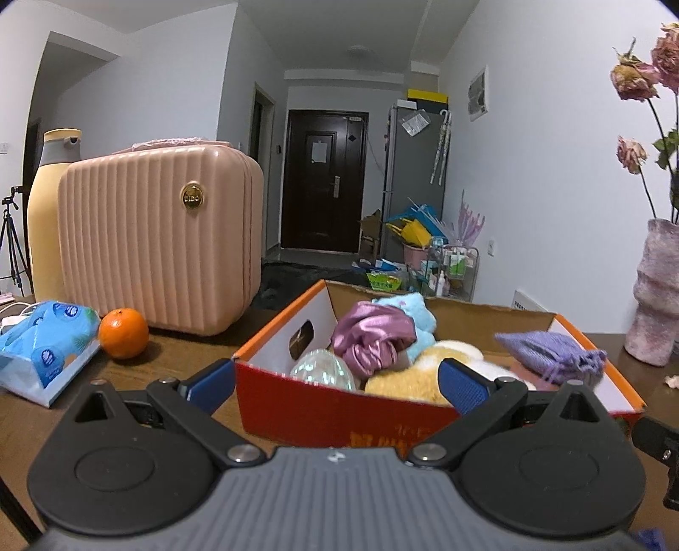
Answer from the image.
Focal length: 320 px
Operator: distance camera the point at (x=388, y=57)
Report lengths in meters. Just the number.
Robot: 3.13
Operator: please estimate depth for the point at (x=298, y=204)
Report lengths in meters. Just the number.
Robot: 4.60
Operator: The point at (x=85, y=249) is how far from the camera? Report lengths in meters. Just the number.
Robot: 0.33
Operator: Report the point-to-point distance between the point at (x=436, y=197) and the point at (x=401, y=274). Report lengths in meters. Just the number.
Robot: 0.81
